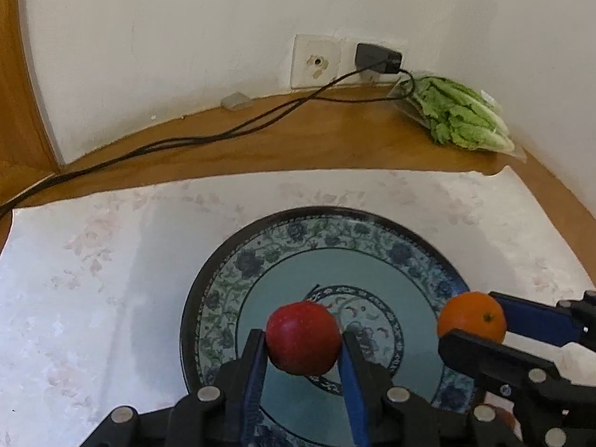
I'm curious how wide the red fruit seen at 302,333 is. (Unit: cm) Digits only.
2.9
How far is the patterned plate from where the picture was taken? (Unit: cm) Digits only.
18.5
